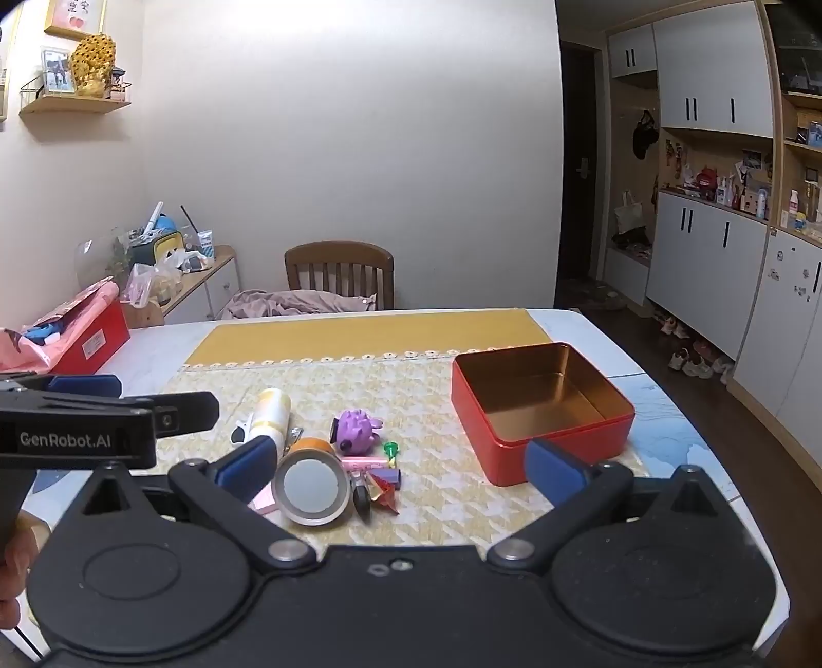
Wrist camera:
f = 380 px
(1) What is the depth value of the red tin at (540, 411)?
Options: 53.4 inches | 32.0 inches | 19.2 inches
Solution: 19.2 inches
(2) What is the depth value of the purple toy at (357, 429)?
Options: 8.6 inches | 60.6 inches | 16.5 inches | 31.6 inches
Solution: 16.5 inches
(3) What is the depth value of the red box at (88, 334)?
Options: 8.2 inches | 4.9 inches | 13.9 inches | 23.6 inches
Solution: 23.6 inches
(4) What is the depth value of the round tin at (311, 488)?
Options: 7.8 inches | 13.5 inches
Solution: 13.5 inches
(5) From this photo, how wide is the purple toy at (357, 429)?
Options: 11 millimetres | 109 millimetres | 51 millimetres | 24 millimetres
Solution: 51 millimetres
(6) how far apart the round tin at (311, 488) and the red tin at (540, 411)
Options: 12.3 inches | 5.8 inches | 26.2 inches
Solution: 12.3 inches
